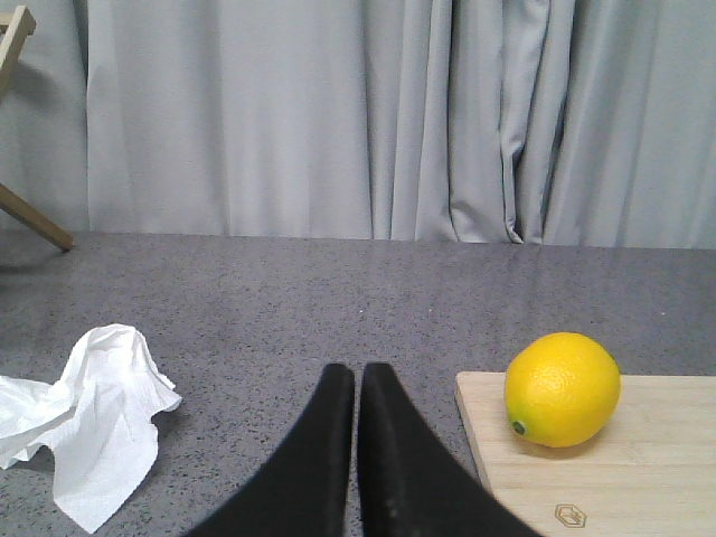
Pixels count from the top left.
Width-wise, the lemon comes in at 7.2 centimeters.
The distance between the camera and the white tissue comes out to 36.3 centimeters.
